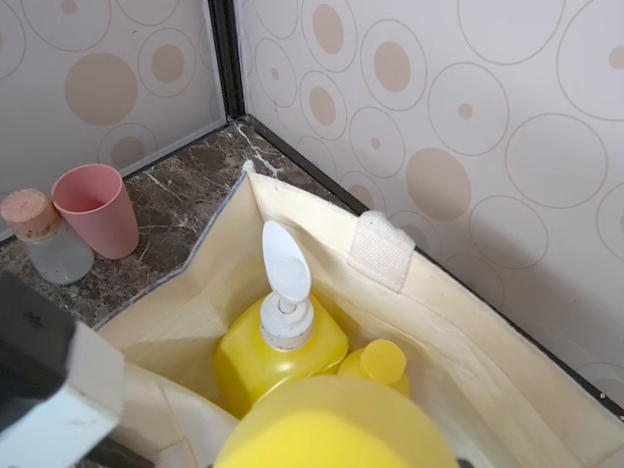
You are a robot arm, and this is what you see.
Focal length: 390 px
The bottle seen at (x=61, y=256) — how wide is it in reality?

about 5.5 cm

